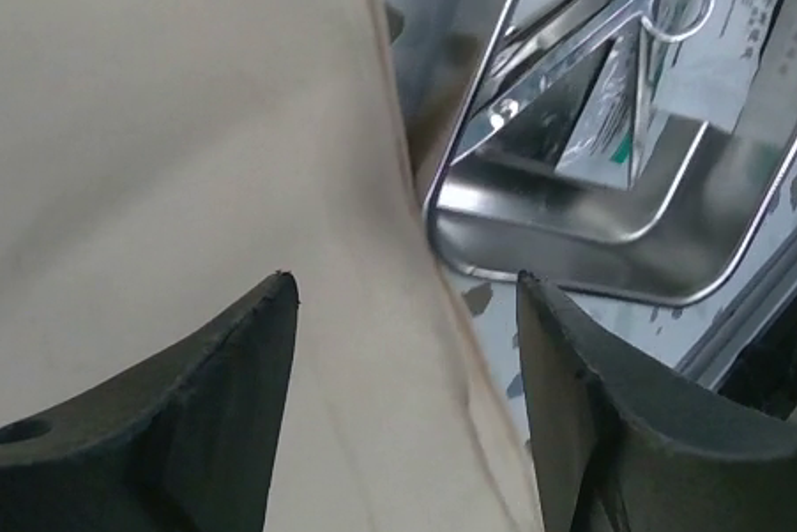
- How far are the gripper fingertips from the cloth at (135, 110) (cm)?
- About 10.8 cm.
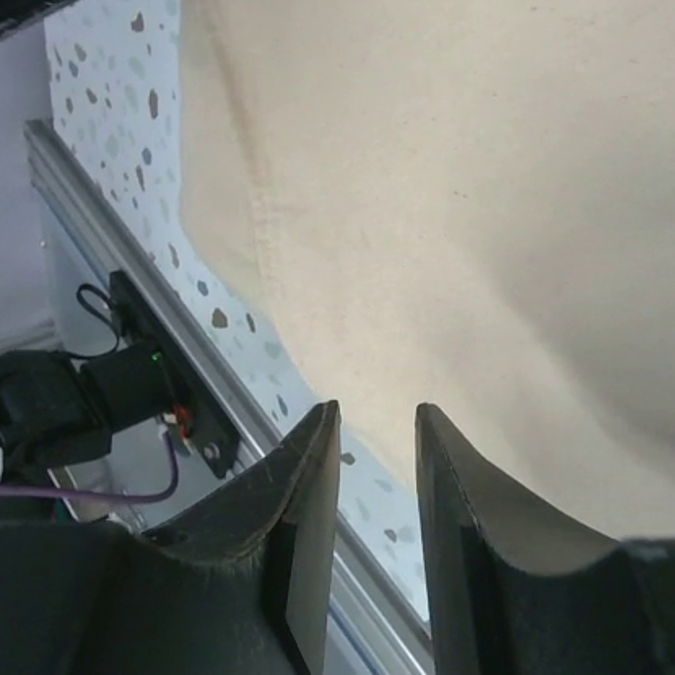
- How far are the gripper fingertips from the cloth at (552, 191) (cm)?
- About 7.0 cm.
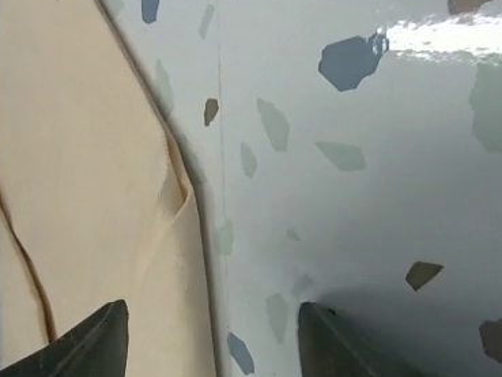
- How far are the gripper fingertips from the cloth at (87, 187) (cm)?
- About 12.9 cm.
